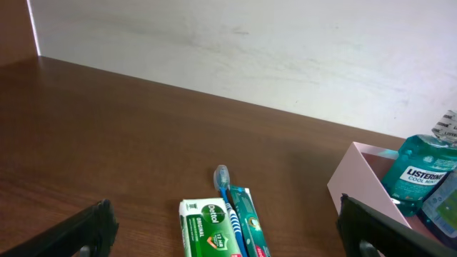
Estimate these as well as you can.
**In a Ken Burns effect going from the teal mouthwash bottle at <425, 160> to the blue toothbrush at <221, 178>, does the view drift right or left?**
left

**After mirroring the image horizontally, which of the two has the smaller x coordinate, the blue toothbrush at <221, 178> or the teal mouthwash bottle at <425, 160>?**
the teal mouthwash bottle

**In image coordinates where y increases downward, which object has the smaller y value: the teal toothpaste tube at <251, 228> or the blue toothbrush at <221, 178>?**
the blue toothbrush

